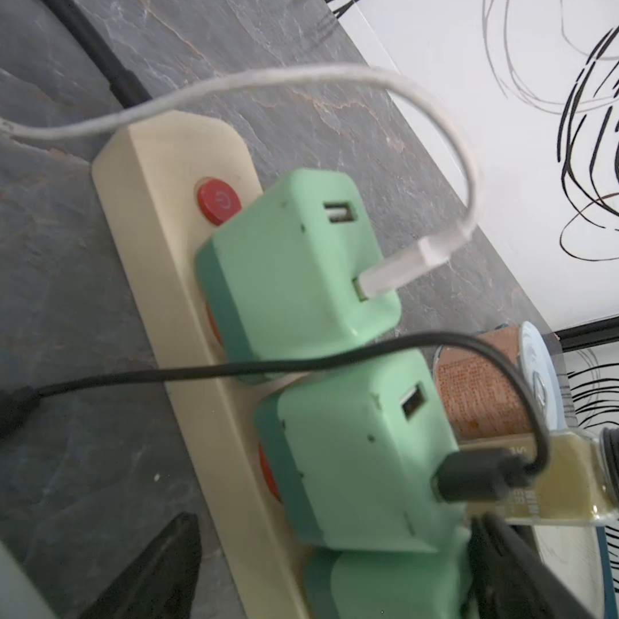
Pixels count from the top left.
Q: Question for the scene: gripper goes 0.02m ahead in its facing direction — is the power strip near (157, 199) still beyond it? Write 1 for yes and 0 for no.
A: 1
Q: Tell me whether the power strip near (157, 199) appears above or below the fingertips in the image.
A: above
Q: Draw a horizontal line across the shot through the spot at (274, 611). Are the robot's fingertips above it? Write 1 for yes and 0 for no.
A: 1
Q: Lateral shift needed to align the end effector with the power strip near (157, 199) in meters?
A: 0.051 to the left
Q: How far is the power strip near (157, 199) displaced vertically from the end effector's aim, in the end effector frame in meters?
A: 0.064 up
